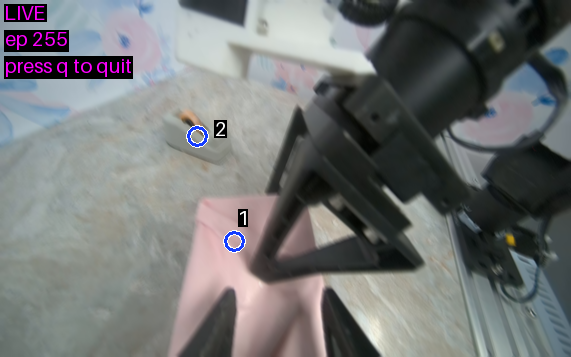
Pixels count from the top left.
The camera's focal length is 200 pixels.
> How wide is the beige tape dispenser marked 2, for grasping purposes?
6 centimeters or so.
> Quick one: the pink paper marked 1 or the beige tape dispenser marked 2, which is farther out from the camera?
The beige tape dispenser is the more distant one.
